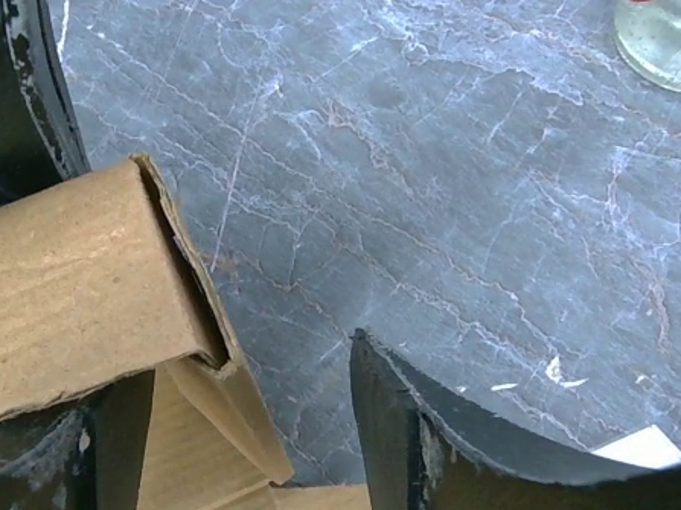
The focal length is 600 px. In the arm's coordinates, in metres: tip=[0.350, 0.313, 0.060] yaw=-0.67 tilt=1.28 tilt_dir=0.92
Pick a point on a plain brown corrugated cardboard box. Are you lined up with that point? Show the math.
Plain brown corrugated cardboard box: at (70, 290)
Where the gripper would land if lowered straight down: (256, 387)
Gap right in the image ≈ -0.029 m
Gap up in the image ≈ -0.002 m
Image right, in the arm's axes = (cos(yaw), sin(yaw)) = (cos(-0.67), sin(-0.67)) = (0.784, -0.621)
Image up, in the arm's axes = (-sin(yaw), cos(yaw)) = (0.621, 0.784)
Move = gap right × image right + gap up × image up = -0.029 × (0.784, -0.621) + (-0.002) × (0.621, 0.784) = (-0.024, 0.016) m
Target = tip + move = (0.350, 0.313) + (-0.024, 0.016) = (0.326, 0.329) m
Length of the move = √((-0.024)² + 0.016²) = 0.029 m
Lined up (within 0.02 m)? 0.029 ≥ 0.02, so no
